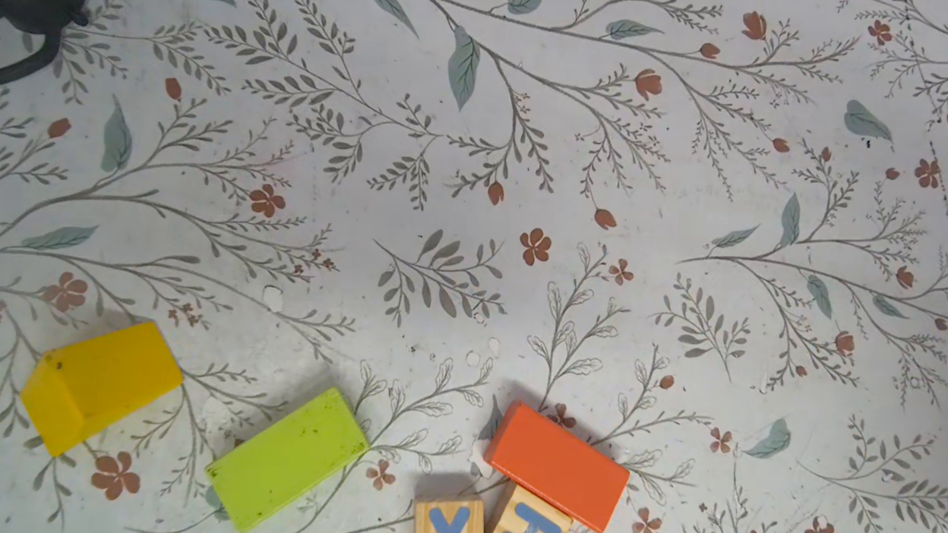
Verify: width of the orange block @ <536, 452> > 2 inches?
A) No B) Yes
A) No

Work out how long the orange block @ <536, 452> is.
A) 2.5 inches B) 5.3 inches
A) 2.5 inches

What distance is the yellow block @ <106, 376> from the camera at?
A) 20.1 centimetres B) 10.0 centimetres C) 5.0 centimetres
A) 20.1 centimetres

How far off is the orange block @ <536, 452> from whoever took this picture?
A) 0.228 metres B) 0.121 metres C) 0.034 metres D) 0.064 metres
A) 0.228 metres

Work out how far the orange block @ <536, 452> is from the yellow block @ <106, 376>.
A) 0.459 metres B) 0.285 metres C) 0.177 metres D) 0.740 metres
C) 0.177 metres

